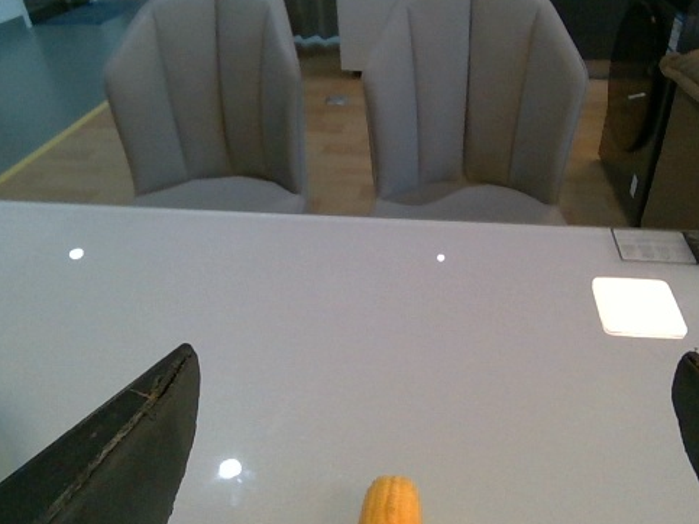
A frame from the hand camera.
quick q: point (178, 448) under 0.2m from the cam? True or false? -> True
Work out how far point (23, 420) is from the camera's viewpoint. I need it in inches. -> 21.4in
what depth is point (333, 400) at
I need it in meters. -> 0.545m
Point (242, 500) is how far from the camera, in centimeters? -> 46.3cm
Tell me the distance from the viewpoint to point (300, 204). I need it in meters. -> 1.371m
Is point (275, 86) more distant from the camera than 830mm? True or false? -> True
